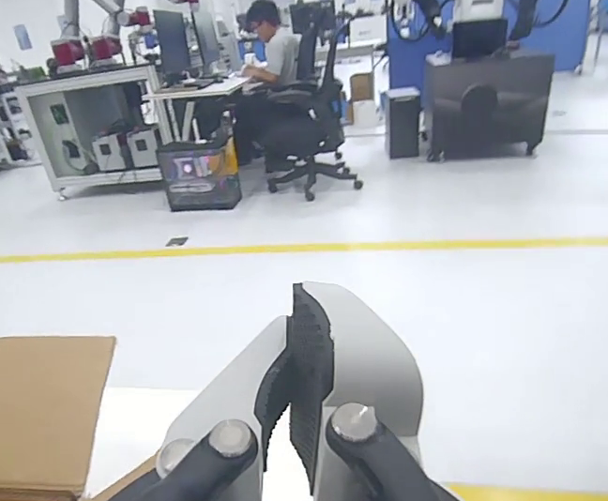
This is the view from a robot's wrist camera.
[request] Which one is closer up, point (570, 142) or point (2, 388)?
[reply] Point (2, 388).
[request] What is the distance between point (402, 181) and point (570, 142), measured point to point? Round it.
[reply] 1.5 metres.
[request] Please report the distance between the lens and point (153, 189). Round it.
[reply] 3.6 metres.
